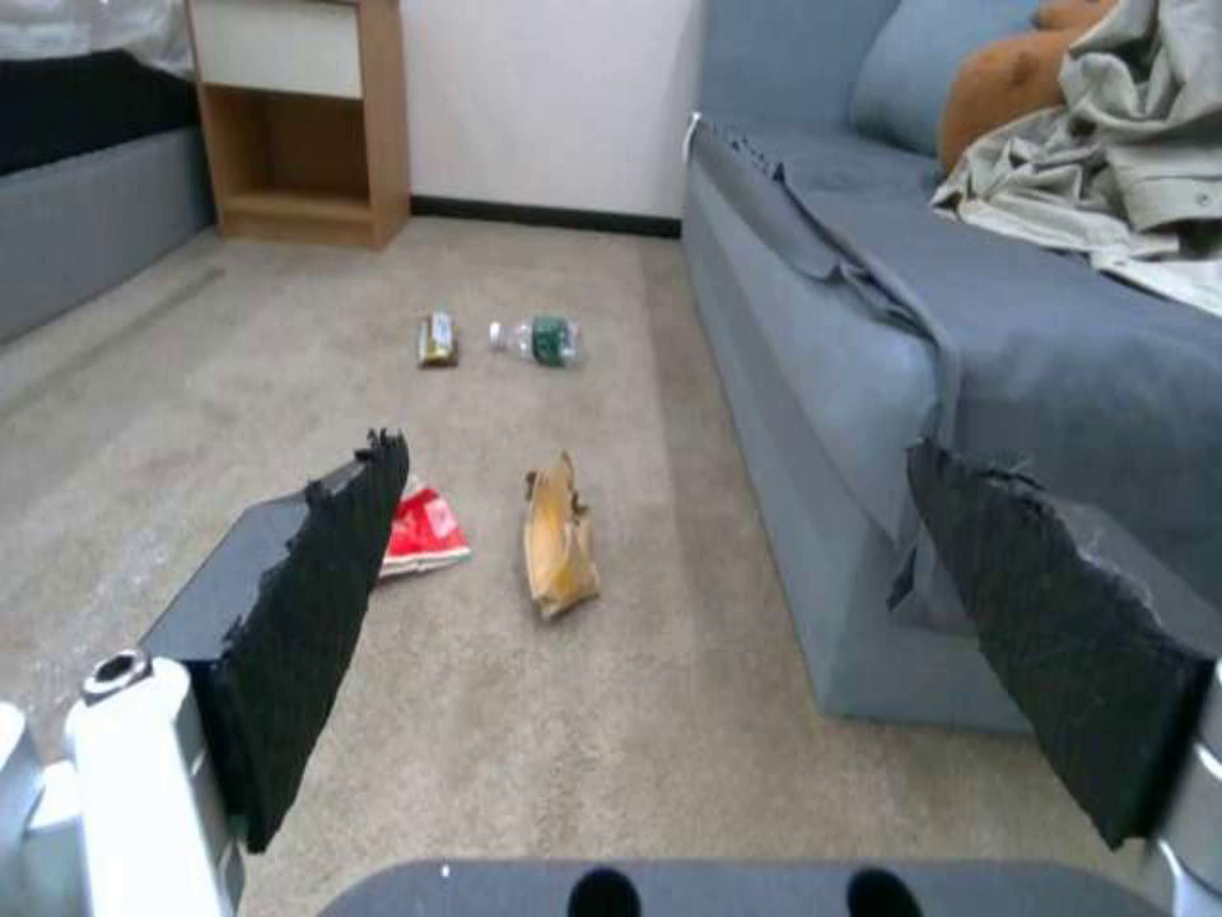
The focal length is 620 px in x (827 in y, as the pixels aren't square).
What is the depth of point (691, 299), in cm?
153.8
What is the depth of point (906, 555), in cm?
48.3
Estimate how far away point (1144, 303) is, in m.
0.551
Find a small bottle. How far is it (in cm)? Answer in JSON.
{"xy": [549, 339], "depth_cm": 114.4}
